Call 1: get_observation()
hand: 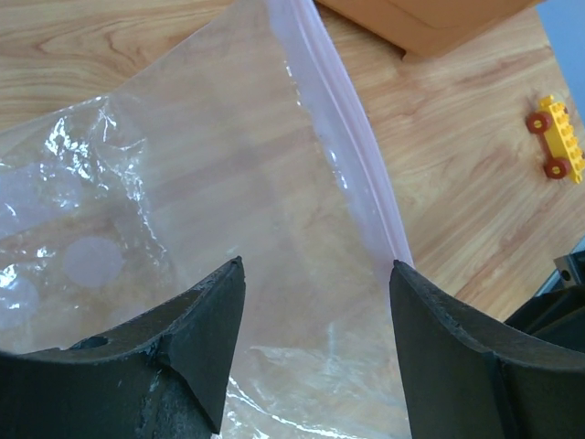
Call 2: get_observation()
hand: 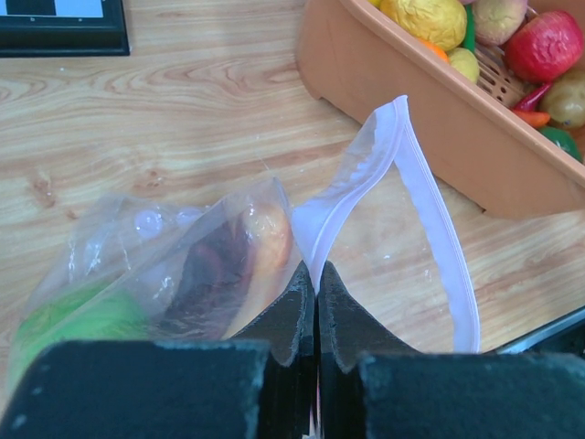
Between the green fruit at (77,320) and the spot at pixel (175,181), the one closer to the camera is the green fruit at (77,320).
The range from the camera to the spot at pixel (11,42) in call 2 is 359 mm.
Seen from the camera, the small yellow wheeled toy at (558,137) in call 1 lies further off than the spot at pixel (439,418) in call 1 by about 390 mm.
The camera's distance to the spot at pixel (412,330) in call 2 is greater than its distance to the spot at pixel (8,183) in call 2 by 59 mm.
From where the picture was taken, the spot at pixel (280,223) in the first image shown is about 302 mm away.
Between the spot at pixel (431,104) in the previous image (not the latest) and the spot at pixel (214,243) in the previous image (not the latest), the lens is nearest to the spot at pixel (214,243) in the previous image (not the latest).
